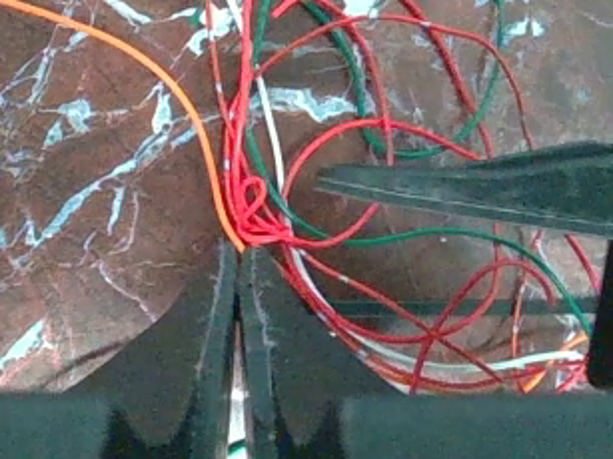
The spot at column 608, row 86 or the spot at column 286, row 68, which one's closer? spot at column 286, row 68
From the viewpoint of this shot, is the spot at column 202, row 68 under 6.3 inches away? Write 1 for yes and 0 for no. 0
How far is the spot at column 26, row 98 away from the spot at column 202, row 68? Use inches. 1.9
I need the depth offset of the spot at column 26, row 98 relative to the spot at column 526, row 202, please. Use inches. 1.4
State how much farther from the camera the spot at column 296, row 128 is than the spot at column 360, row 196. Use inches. 2.0
